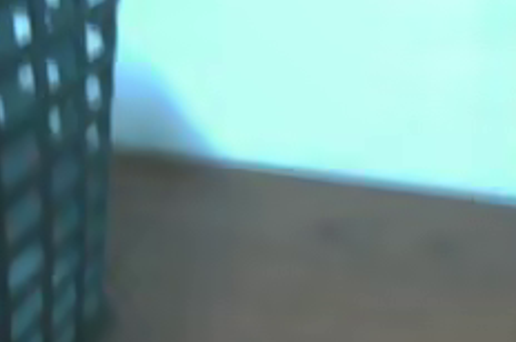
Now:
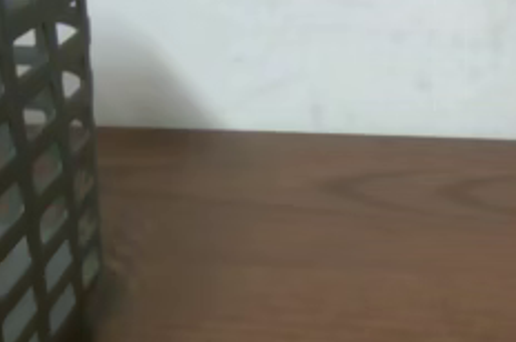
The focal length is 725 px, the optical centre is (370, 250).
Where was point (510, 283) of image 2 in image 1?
out of view
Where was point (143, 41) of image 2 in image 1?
[151, 70]
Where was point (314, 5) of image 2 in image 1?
[318, 55]
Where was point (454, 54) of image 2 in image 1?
[446, 114]
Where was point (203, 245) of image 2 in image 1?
[193, 279]
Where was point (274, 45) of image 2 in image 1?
[277, 88]
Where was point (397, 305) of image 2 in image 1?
out of view
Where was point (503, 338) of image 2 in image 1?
out of view
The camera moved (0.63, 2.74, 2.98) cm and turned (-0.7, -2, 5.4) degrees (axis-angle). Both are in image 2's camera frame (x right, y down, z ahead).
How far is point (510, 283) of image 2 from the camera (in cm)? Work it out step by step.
Match in image 1: out of view, so can't triangulate
Estimated depth: about 43.7 cm
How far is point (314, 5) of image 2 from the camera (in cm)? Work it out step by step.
Match in image 1: (318, 55)
Lens distortion: small
With the camera's turn undone = (318, 55) rotated by (0.7, 2, -5.4) degrees = (325, 51)
Disparity in y = 51 - 5 = 46 px
Pixels from centre = 51 - 250 = -199 px
Depth = (focal length * move down - pixels from centre * move ahead) / disparity = (725 * 2.74 - (-199) * 2.98) / 46 = (1986.5 - (-593.02)) / 46 = 2579.52 / 46 = 56.1 cm
